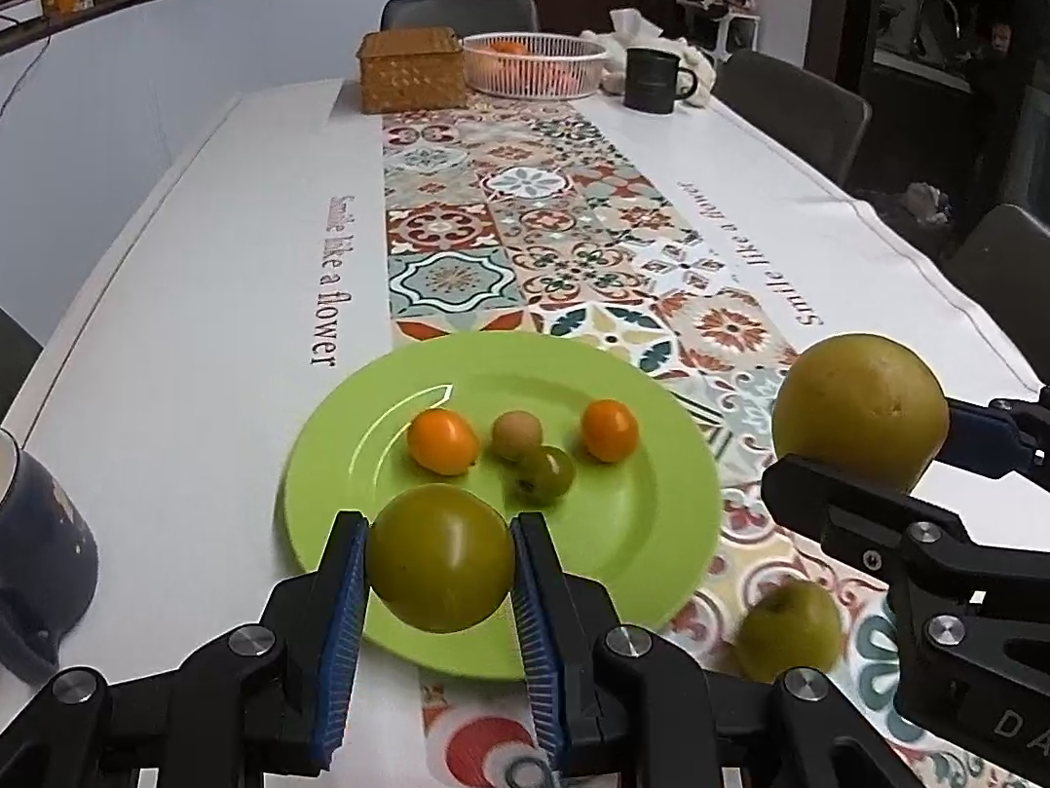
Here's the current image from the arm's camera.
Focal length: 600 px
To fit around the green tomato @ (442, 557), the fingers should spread 2.9 cm.
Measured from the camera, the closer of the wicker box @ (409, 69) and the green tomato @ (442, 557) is the green tomato.
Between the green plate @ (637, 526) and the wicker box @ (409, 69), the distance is 74.9 cm.
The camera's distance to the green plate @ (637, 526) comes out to 27.9 cm.
